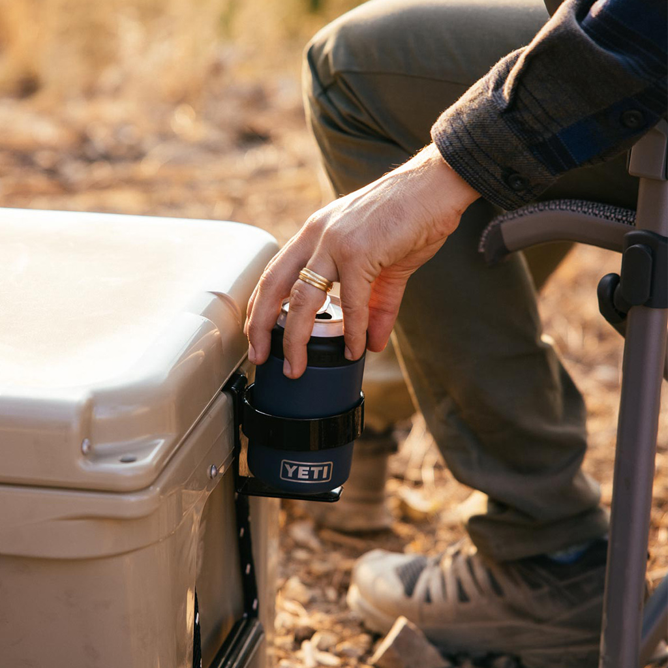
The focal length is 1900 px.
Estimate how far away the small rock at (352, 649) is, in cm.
153.4
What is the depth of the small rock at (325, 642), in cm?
154.6
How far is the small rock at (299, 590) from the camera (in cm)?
164.6
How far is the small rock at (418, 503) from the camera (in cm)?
184.7
